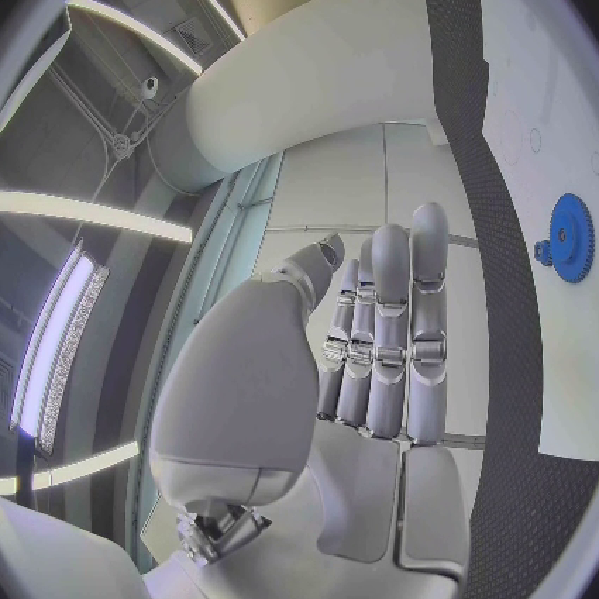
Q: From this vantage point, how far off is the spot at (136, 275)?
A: Approximately 1.233 m.
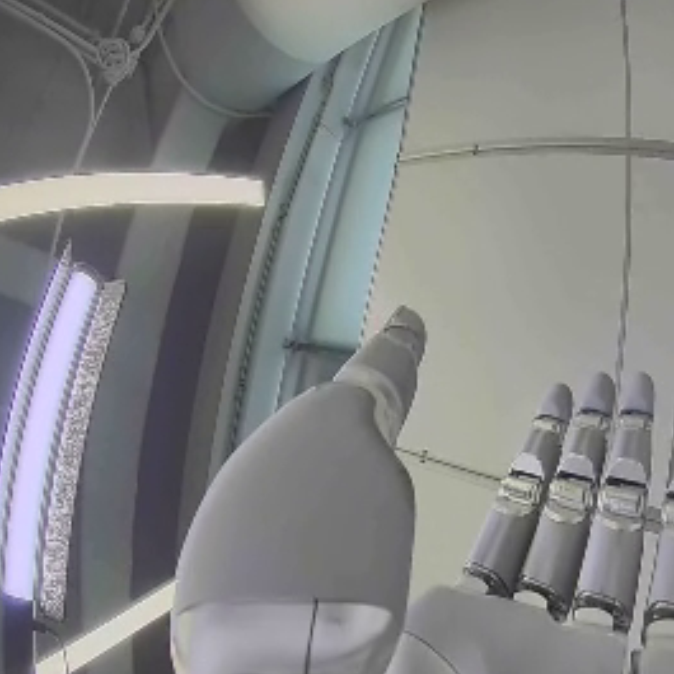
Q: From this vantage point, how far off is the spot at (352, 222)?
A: Approximately 1.827 m.
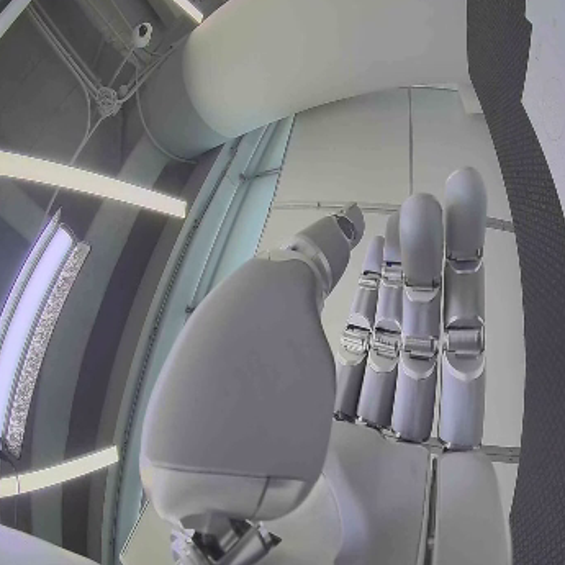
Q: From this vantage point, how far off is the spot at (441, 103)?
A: Approximately 1.162 m.
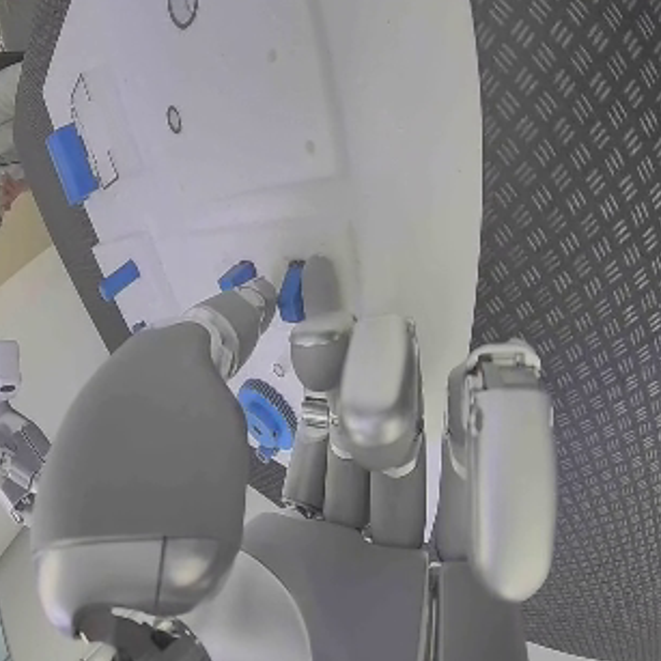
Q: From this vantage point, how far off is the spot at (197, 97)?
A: Approximately 0.116 m.
